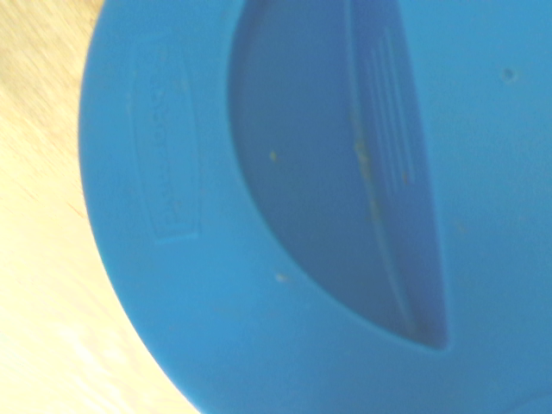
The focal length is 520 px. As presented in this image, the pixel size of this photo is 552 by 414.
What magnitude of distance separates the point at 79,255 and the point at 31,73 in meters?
0.13

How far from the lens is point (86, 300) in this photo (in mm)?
389

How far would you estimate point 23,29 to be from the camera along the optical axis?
0.27m

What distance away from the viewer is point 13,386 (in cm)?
41.8

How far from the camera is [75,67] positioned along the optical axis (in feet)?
0.94

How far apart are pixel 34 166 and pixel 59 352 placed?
0.567 ft

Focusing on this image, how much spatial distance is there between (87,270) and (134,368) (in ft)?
0.41

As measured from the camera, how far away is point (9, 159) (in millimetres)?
303

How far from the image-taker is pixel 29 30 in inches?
10.49

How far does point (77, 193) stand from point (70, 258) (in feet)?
0.18

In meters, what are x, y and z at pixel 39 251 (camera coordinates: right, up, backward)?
(-0.157, -0.032, -0.348)

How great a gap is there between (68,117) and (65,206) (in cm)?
6.3

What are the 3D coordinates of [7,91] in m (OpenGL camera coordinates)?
(-0.143, 0.059, -0.280)

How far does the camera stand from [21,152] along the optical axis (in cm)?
30.3

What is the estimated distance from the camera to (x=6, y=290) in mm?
359

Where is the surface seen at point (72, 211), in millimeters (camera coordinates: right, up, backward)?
(-132, -6, -338)

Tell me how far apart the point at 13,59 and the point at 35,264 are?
5.68 inches

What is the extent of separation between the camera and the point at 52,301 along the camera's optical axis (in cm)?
37.9
